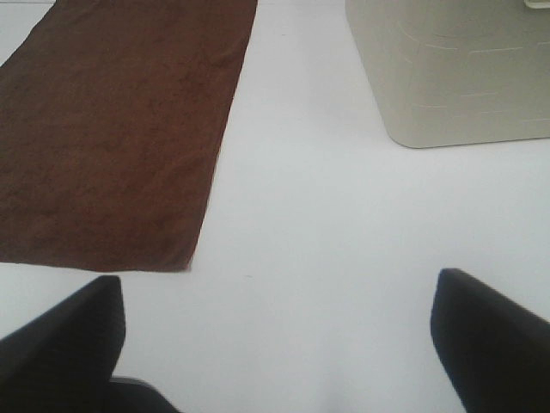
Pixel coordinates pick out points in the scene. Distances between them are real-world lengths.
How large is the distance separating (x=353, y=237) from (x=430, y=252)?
69 millimetres

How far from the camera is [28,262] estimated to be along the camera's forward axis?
0.397 metres

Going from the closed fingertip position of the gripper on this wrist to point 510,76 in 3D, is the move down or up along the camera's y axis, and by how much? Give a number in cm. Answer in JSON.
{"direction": "up", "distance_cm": 13.5}

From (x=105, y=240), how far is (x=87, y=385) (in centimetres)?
33.2

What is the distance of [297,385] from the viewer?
32.7 cm

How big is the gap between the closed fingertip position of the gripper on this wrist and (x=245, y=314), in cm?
25.3

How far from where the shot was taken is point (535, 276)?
377 millimetres

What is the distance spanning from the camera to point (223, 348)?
34.6cm

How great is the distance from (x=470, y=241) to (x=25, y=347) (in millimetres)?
392

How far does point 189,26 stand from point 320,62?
0.205m

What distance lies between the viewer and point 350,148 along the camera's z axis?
1.565 feet

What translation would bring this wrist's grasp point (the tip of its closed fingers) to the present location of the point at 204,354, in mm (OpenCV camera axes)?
(-56, 97, 223)

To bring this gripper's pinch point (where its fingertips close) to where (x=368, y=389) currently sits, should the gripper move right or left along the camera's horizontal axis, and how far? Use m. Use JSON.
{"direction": "right", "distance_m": 0.069}

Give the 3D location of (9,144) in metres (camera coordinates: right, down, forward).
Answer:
(-0.300, -0.054, 0.490)

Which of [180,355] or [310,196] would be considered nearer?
[180,355]

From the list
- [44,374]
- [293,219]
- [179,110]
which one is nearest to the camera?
[44,374]

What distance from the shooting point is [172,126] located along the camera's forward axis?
502mm

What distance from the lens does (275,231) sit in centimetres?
41.3

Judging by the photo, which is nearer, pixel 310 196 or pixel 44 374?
pixel 44 374

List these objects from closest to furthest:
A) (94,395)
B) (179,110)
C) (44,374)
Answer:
1. (44,374)
2. (94,395)
3. (179,110)

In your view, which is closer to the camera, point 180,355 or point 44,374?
point 44,374

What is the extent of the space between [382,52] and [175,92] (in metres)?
0.253

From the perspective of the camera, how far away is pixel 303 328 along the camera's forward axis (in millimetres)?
353

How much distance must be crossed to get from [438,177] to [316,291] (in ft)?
0.602

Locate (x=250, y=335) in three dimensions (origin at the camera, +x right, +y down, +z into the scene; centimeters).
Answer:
(-2.0, 11.7, 35.1)

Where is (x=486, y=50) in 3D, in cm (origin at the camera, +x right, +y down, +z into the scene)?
(17.7, -11.8, 36.4)

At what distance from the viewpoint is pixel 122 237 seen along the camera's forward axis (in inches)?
16.16
